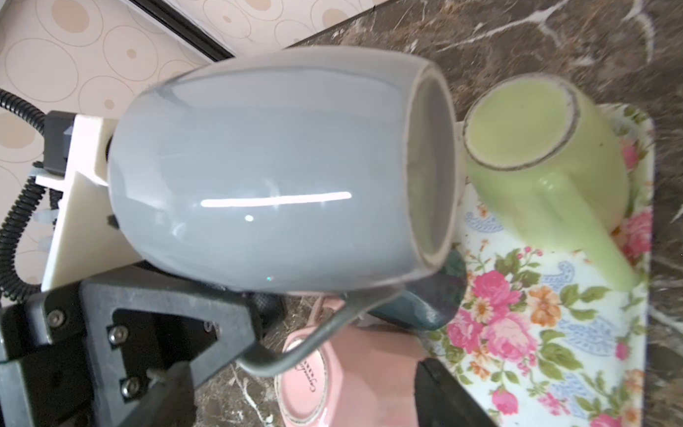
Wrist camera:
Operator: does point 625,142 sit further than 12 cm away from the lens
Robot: yep
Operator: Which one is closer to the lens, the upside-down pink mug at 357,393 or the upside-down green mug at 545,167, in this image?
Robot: the upside-down green mug
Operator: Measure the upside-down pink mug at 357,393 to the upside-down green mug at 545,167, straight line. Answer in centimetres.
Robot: 15.6 cm
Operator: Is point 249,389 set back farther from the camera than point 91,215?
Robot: yep
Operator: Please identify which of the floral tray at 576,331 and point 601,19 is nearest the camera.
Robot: the floral tray at 576,331
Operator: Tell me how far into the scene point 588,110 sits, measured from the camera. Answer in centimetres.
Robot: 17.7 cm
